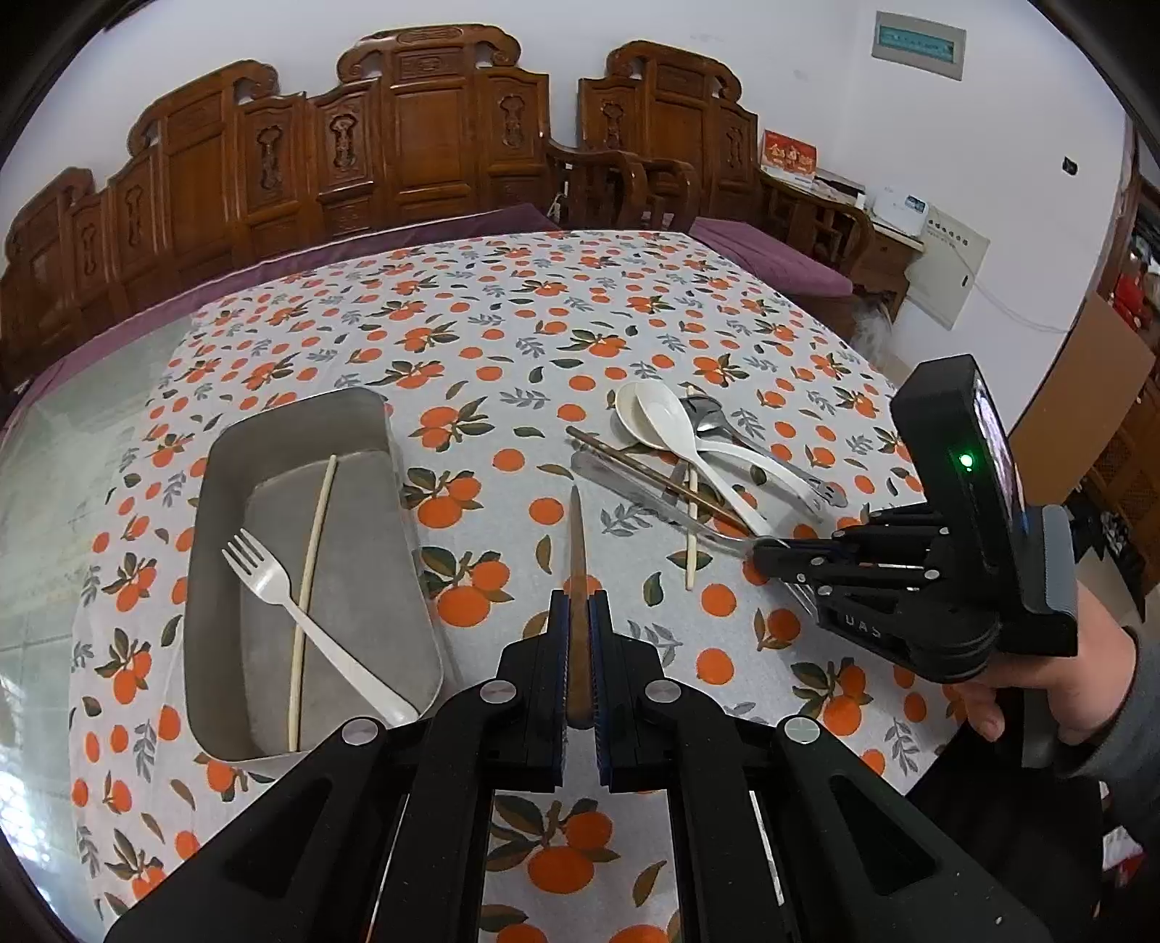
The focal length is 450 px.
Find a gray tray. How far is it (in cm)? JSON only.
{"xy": [267, 463], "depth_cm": 25.2}
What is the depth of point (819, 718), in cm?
19.2
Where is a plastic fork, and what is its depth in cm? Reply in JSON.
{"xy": [247, 558], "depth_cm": 20.2}
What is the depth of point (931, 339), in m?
1.29
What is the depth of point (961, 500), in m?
0.11
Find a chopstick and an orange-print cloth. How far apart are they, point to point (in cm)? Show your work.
Chopstick: pixel (606, 450), depth ≈ 30.3 cm
Orange-print cloth: pixel (489, 345), depth ≈ 39.0 cm
Gap in the image plane ≈ 14.7 cm
Depth gap = 39.0 − 30.3 = 8.7 cm
Total distance = √(gap in the image plane² + depth gap²) = √(14.7² + 8.7²) = 17.1 cm
